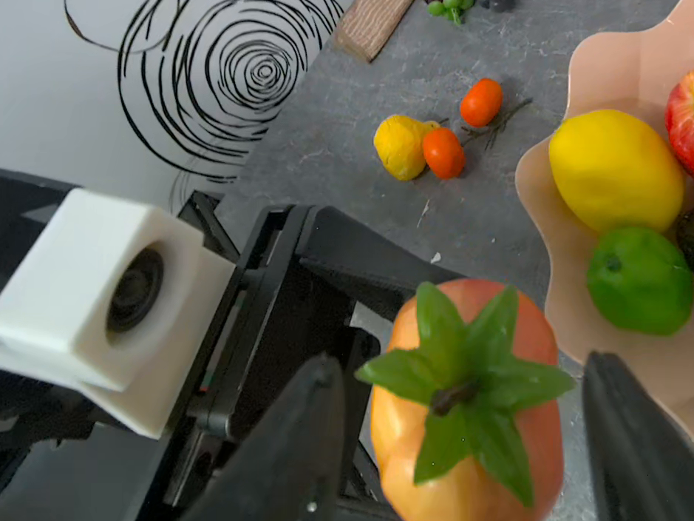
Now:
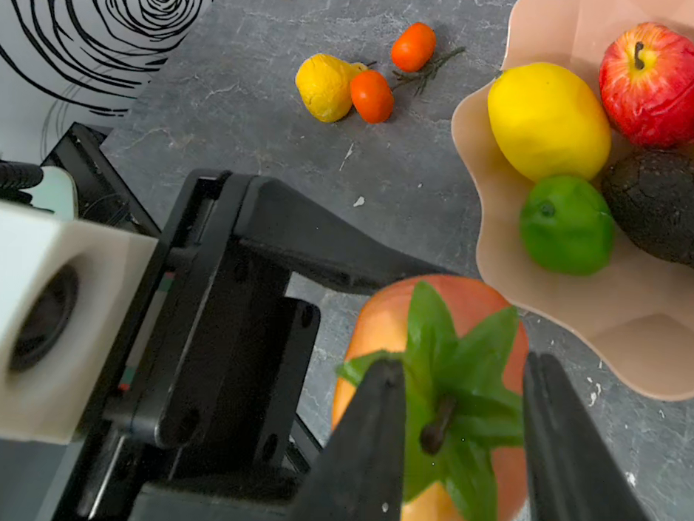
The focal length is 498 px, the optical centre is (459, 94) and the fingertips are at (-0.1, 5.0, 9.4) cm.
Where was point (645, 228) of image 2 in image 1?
out of view
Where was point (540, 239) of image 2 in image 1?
[608, 295]
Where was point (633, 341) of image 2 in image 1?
out of view
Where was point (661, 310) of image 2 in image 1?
out of view
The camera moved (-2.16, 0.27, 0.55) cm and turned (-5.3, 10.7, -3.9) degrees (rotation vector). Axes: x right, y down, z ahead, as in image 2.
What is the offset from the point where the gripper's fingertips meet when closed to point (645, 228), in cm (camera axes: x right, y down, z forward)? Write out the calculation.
In image 1: out of view, so can't triangulate
Depth ≈ 27.0 cm
Right of the camera ≈ 10.1 cm
Down from the camera ≈ 6.8 cm
Offset = (right, down, depth) − fingertips = (10.1, 6.8, 27.0) − (-0.1, 5.0, 9.4) = (10.2, 1.8, 17.6) cm
Is that point where the fingertips would close? no
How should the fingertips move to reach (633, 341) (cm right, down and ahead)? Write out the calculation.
In image 1: out of view, so can't triangulate
Depth ≈ 25.5 cm
Right of the camera ≈ 8.9 cm
Down from the camera ≈ 11.9 cm
Offset = (right, down, depth) − fingertips = (8.9, 11.9, 25.5) − (-0.1, 5.0, 9.4) = (9.0, 6.9, 16.1) cm
Is that point where the fingertips would close? no
